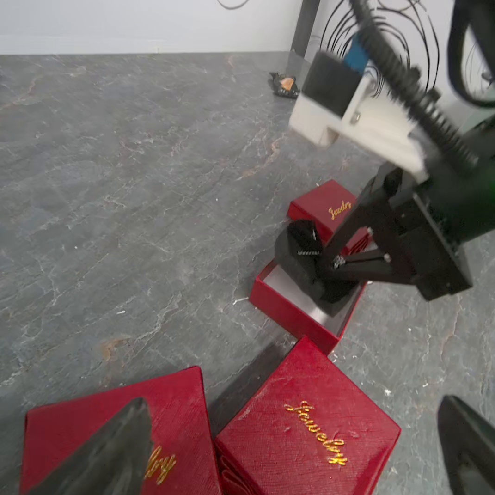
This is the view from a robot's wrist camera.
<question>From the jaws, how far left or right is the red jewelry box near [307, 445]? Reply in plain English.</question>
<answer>Just about 0.008 meters right.</answer>
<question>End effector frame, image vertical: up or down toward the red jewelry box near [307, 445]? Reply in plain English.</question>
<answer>Down in the wrist-cam view.</answer>
